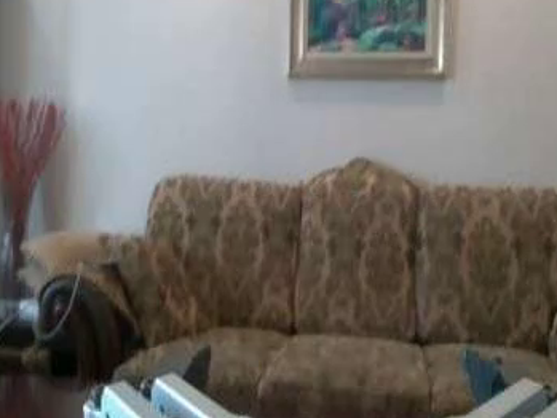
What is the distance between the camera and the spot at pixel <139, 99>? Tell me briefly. Roughly 289 cm from the viewpoint.
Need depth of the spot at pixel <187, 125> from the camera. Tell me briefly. Roughly 283 cm from the viewpoint.
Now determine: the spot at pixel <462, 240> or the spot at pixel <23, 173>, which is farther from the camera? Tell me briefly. Looks like the spot at pixel <23, 173>.
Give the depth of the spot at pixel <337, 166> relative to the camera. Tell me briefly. Estimated at 265 cm.
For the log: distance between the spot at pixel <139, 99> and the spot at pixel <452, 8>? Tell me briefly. Roughly 170 cm in a straight line.
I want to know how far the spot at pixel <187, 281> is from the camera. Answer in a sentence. I'd say 231 cm.
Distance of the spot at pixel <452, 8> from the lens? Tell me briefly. Close to 253 cm.
